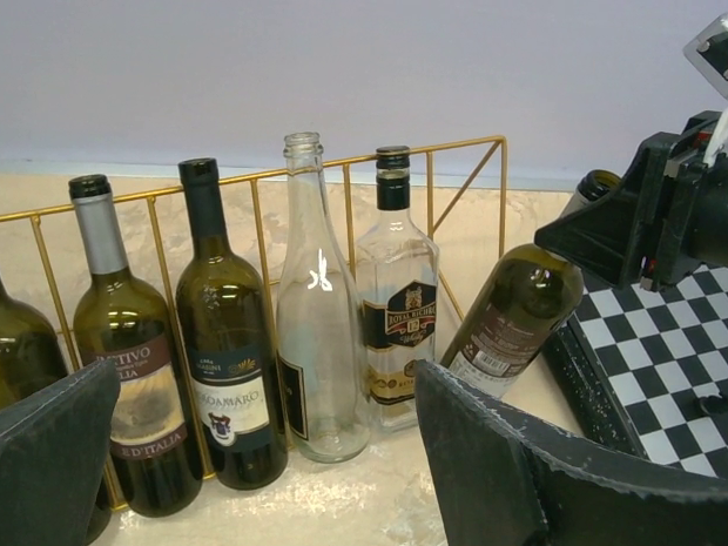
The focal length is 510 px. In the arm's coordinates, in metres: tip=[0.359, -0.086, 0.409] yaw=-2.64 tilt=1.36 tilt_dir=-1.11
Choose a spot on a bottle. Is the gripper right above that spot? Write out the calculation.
Bottle: pixel (509, 318)
Going straight down, the gripper lands at: (217, 509)
Error right in the image ≈ 0.233 m
Error up in the image ≈ 0.137 m
Image right, in the arm's axes = (cos(yaw), sin(yaw)) = (cos(-2.64), sin(-2.64)) = (-0.877, -0.481)
Image up, in the arm's axes = (-sin(yaw), cos(yaw)) = (0.481, -0.877)
Move = error right × image right + error up × image up = 0.233 × (-0.877, -0.481) + 0.137 × (0.481, -0.877) = (-0.138, -0.232) m
New position = tip + move = (0.359, -0.086) + (-0.138, -0.232) = (0.221, -0.318) m
Length of the move = √((-0.138)² + (-0.232)²) = 0.270 m
Lined up (within 0.02 m)? 0.270 ≥ 0.02, so no
